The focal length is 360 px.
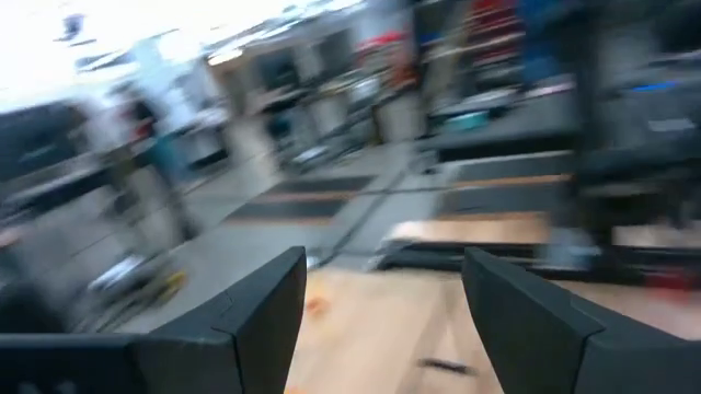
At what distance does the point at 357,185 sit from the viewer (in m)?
3.484

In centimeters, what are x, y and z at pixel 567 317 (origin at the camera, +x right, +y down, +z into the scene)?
(3.9, 2.1, 6.3)

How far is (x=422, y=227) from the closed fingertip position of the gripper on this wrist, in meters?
0.701

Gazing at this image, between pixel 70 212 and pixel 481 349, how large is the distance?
3947 millimetres

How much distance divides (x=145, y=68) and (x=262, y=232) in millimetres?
2546

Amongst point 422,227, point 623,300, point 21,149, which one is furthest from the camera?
point 21,149

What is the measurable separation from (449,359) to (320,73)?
4319mm

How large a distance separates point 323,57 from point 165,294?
3133mm

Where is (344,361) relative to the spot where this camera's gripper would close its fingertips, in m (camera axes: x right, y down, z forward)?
(-0.019, 0.132, 0.221)

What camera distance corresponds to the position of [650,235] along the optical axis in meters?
0.541

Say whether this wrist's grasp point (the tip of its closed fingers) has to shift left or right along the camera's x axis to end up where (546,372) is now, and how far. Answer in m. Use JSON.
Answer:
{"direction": "right", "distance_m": 0.027}

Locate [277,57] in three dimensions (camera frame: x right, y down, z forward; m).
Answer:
(-0.864, -1.624, 4.019)

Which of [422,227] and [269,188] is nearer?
[422,227]

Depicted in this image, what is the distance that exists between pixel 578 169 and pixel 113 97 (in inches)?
181.22

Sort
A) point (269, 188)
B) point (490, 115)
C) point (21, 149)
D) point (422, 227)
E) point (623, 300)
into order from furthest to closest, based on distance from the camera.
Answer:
point (269, 188), point (21, 149), point (490, 115), point (422, 227), point (623, 300)

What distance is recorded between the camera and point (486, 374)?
0.436 meters

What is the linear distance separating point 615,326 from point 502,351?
0.029m

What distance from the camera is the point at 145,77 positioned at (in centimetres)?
402.6

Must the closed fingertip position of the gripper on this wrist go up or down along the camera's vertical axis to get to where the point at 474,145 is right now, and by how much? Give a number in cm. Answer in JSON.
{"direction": "up", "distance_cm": 14.8}

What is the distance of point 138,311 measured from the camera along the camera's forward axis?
99.64 inches

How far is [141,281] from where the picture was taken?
289.6 cm

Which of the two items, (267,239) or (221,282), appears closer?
(221,282)

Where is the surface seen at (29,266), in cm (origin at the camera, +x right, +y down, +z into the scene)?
(-212.1, 43.3, 229.4)

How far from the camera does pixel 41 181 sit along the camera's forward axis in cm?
256.7

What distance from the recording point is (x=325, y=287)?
447 mm

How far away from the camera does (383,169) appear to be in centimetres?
370.5

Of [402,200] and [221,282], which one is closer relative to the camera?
[221,282]
